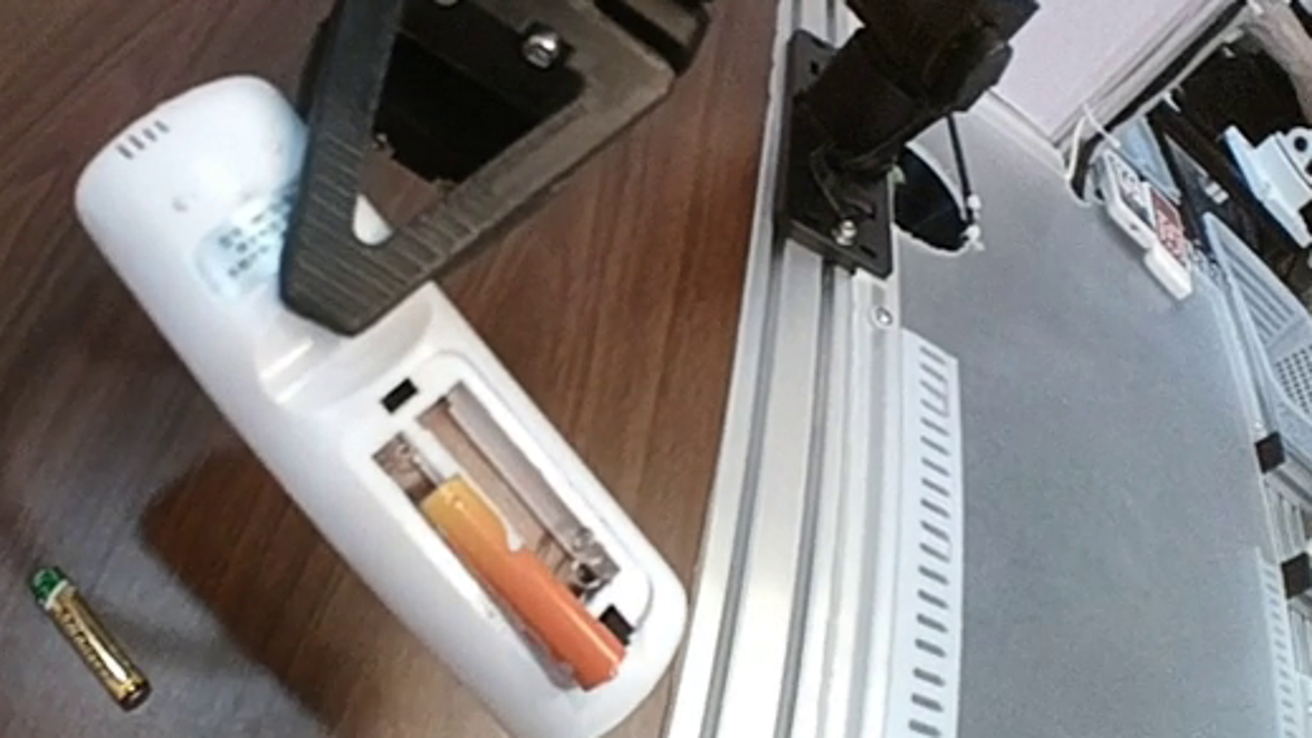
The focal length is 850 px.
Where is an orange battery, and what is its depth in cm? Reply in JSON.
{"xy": [575, 638], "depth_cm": 13.3}
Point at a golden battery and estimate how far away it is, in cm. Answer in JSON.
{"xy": [59, 600], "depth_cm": 19.9}
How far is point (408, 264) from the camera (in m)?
0.136
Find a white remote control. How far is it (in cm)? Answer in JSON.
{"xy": [395, 430], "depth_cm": 13.9}
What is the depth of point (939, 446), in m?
0.367
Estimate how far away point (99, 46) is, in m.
0.308
